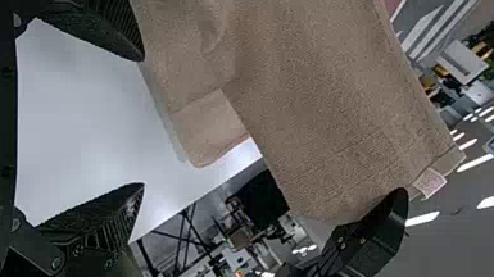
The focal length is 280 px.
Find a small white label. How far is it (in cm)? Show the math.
Position in the image: (430, 181)
Edges: (421, 174), (438, 191)
Apparent size = √((438 − 421)² + (191 − 174)²) = 24 px
Real size ≈ 2.0 cm
Distance from the camera = focal length × real size / apparent size = 280 × 2.0 / 24 = 23.3 cm
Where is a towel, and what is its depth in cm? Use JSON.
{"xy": [273, 36], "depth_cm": 23.8}
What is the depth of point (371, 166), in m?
0.237
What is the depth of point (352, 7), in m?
0.232
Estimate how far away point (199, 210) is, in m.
4.304
